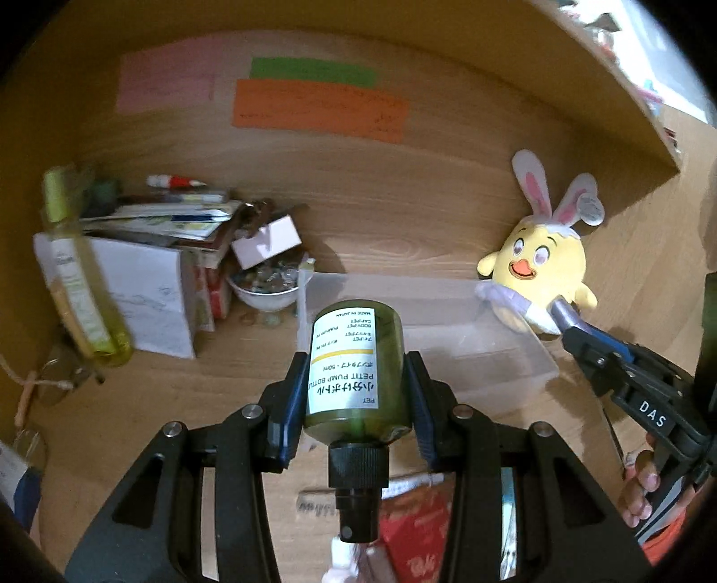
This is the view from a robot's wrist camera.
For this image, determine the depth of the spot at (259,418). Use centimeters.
Around 7.2 cm
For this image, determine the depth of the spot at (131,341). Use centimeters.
Around 23.6 cm
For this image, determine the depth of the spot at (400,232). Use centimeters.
Around 39.3 cm
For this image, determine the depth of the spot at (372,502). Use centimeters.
Around 7.2 cm
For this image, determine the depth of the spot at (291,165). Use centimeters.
Around 30.8 cm
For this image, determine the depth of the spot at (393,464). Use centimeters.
Around 20.9 cm
